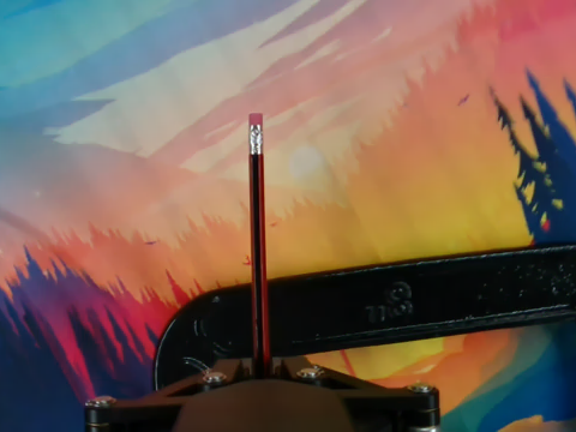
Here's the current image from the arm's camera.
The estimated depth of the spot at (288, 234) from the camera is 13.1 inches.
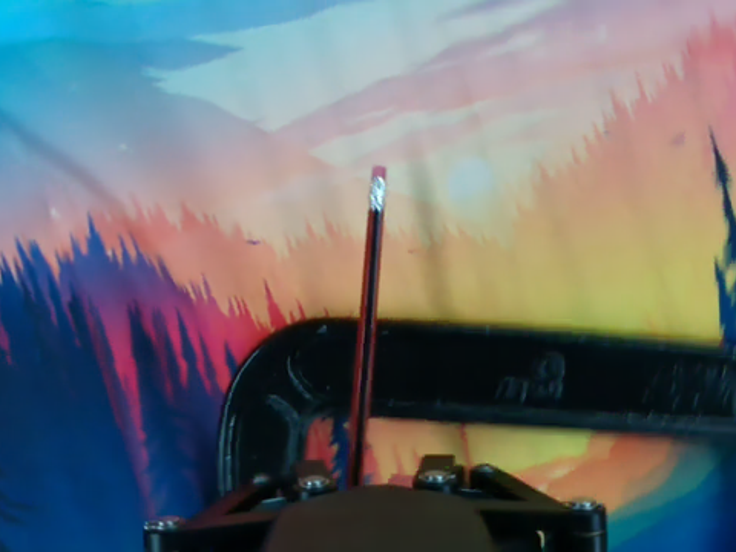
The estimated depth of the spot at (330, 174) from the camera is 12.9 inches.
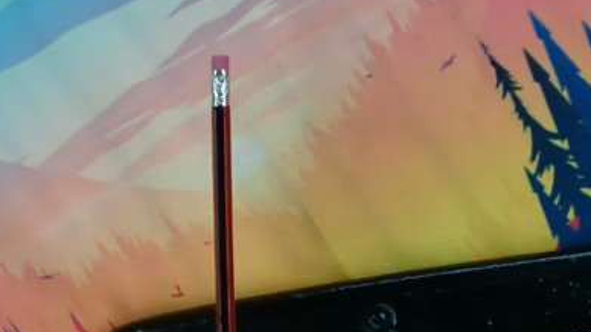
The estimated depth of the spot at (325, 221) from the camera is 12.5 inches.
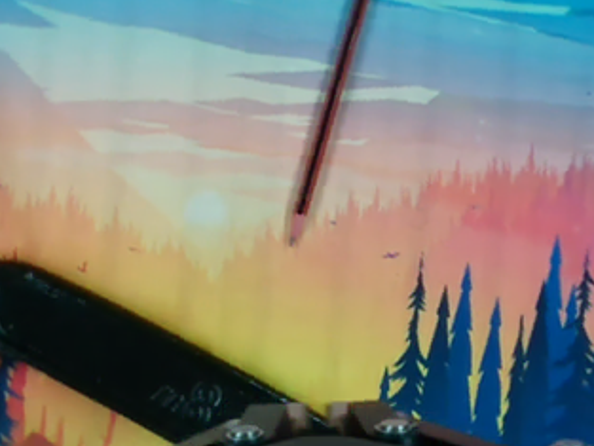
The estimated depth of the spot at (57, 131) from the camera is 17.8 inches.
